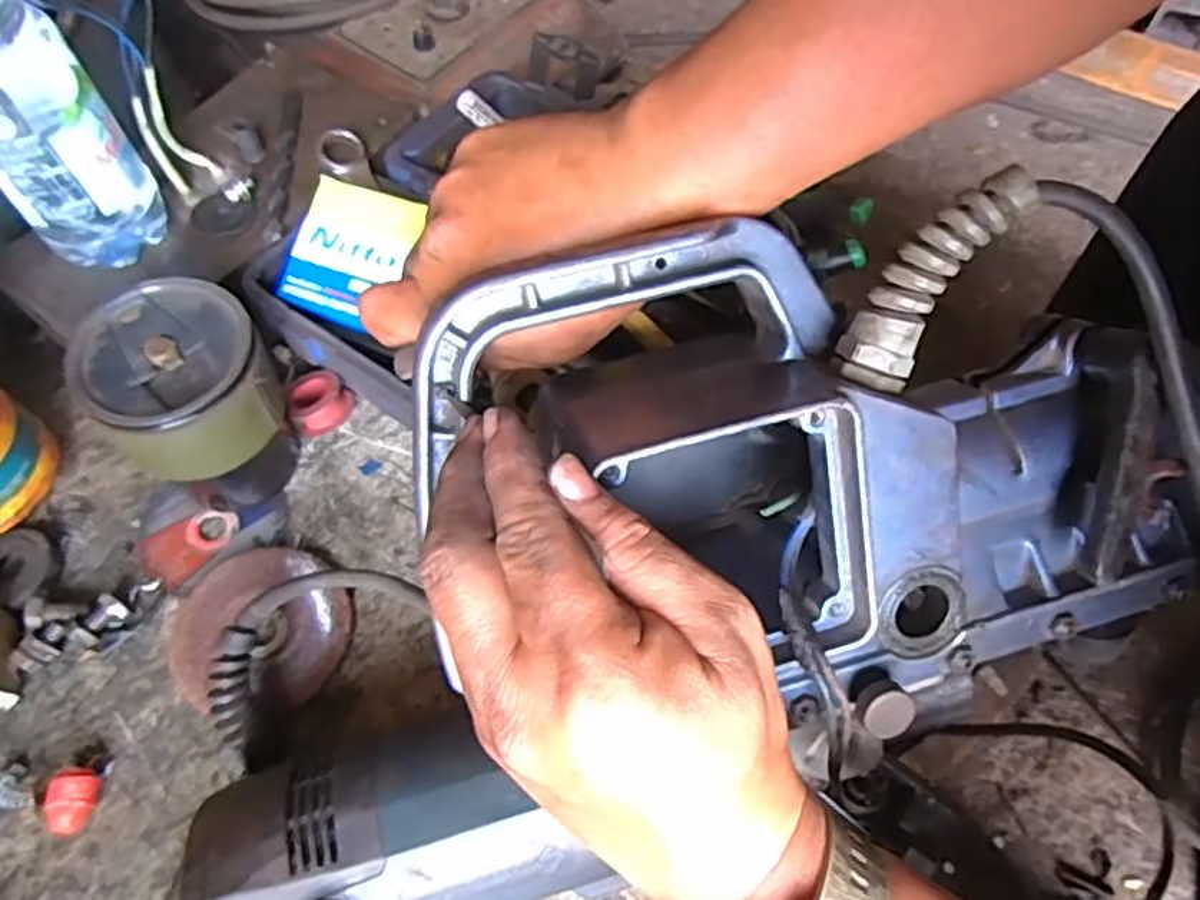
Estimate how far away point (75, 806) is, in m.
0.378
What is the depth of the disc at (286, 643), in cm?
43.1
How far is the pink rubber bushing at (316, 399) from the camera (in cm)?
49.9
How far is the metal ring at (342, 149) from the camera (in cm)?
49.8
